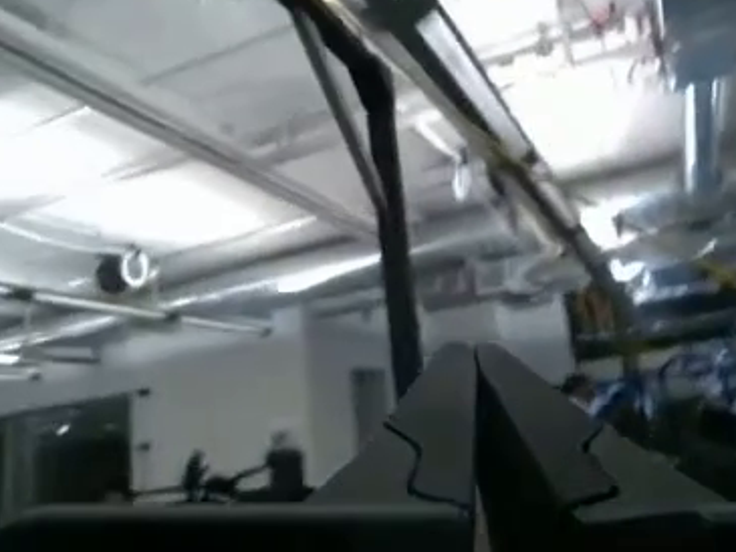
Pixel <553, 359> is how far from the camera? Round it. About 537 centimeters
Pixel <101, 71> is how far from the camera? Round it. About 302 centimeters
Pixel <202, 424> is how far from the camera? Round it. About 552 centimeters
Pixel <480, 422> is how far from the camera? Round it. About 8 centimeters
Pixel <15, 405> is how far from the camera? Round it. About 546 centimeters
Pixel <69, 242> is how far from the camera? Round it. About 498 centimeters
